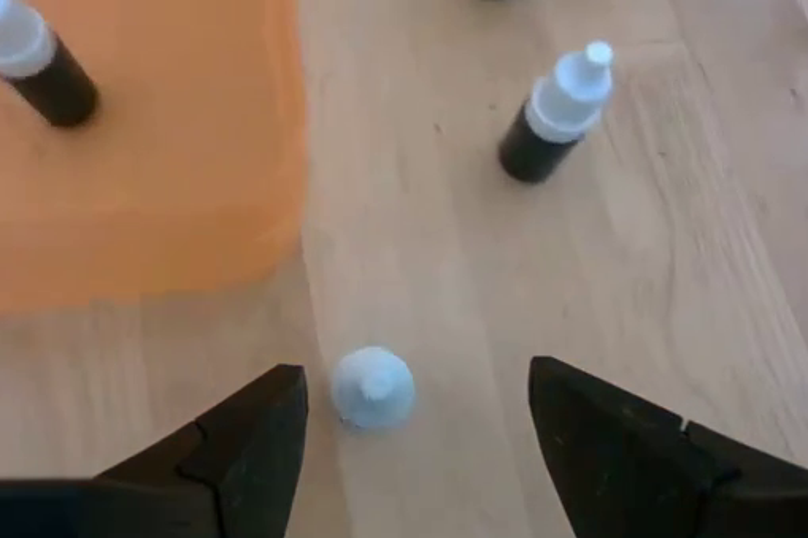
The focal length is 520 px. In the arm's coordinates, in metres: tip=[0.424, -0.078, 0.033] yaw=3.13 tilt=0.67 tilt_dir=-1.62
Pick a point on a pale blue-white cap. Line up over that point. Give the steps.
Pale blue-white cap: pixel (372, 389)
Spot straight below the gripper: (409, 390)
Offset right in the picture: about -0.010 m
Offset up in the picture: about 0.000 m
Picture right, in the arm's axes = (cos(yaw), sin(yaw)) = (cos(3.13), sin(3.13)) = (-1.000, 0.012)
Picture up, in the arm's axes = (-sin(yaw), cos(yaw)) = (-0.012, -1.000)
Move = offset right * picture right + offset up * picture up = -0.010 * (-1.000, 0.012) + 0.000 * (-0.012, -1.000) = (0.010, 0.000) m
Goal = tip + move = (0.424, -0.078) + (0.010, 0.000) = (0.434, -0.078) m
Length of the move = sqrt(0.010^2 + 0.000^2) = 0.010 m
Already lined up (within 0.02 m)? 0.010 < 0.02, so yes
